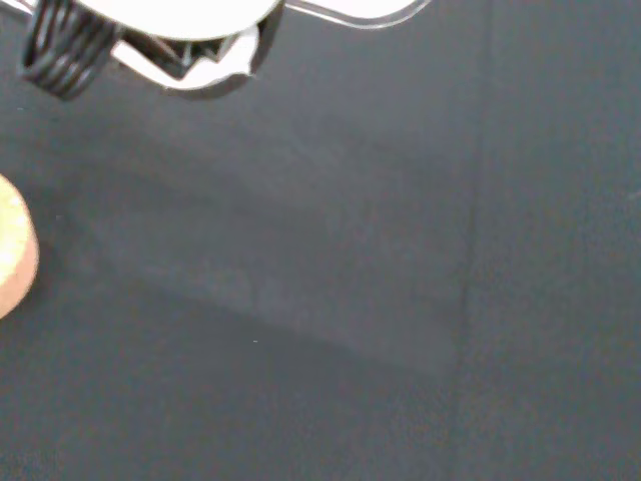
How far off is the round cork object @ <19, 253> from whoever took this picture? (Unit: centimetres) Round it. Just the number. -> 27
